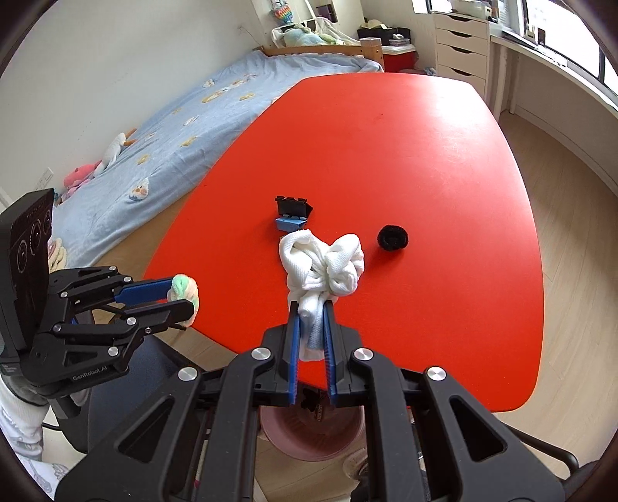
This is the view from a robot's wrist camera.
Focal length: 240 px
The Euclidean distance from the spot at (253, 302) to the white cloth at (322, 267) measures 5.8 inches.
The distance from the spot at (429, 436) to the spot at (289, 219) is 9.9 inches.
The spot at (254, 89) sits 34.3 inches from the camera.
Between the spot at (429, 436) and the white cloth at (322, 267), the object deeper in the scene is the white cloth at (322, 267).
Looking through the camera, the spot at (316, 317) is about 4.2 inches away.
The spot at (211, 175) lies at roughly 15.7 inches from the camera.
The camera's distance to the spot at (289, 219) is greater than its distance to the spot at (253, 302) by 1.4 inches.
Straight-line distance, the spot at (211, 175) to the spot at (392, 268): 13.8 inches.
